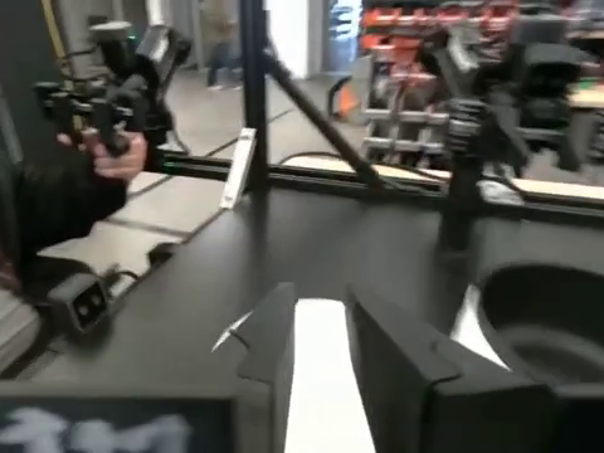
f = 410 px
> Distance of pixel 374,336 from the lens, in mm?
Somewhere near 81 millimeters.
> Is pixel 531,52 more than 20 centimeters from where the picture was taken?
Yes.
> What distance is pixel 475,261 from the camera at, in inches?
I'd say 20.6 inches.
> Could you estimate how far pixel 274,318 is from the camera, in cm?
8.0 centimeters.
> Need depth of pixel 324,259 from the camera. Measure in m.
The depth is 0.526 meters.
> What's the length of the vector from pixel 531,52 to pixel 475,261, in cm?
Around 24.3 centimeters.
